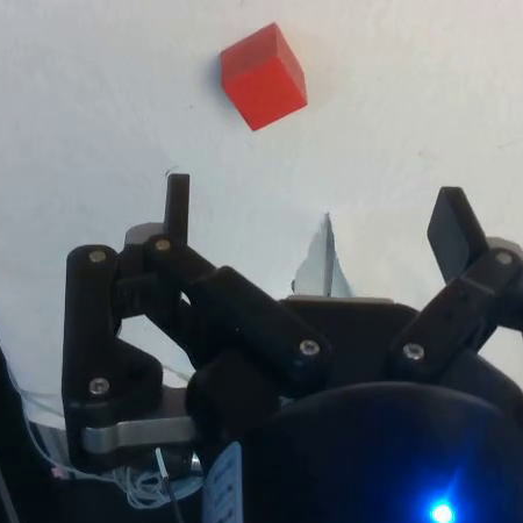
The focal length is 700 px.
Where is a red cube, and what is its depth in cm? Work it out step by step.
Location: (263, 78)
Edges: (242, 41), (283, 115)
Apparent size = √((283 − 242)² + (115 − 41)²) = 85 px
True size ≈ 6.6 cm
Distance from the camera = focal length × true size / apparent size = 700 × 6.6 / 85 = 54.4 cm
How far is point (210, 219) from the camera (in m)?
0.69
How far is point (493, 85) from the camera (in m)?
0.58
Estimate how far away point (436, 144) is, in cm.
62.5
